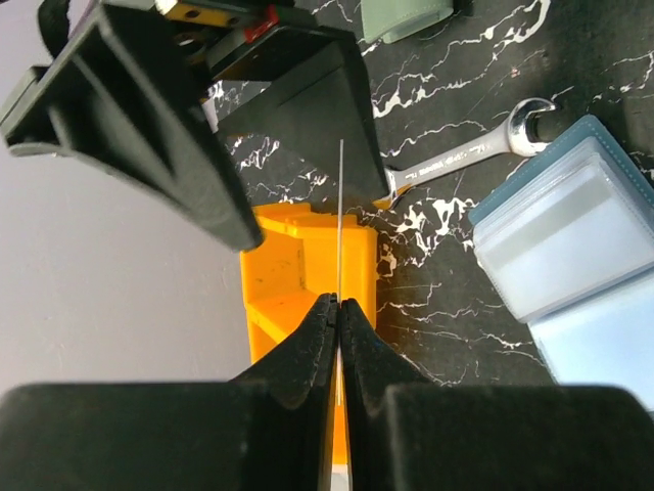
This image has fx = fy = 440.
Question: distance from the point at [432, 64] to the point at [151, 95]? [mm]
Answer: About 239 mm.

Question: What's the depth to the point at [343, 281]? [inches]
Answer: About 15.4 in.

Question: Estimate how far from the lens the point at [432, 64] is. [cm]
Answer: About 31.6 cm.

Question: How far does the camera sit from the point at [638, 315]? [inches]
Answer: About 8.4 in.

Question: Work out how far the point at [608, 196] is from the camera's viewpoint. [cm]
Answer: About 20.7 cm.

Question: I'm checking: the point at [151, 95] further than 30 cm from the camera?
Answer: No.

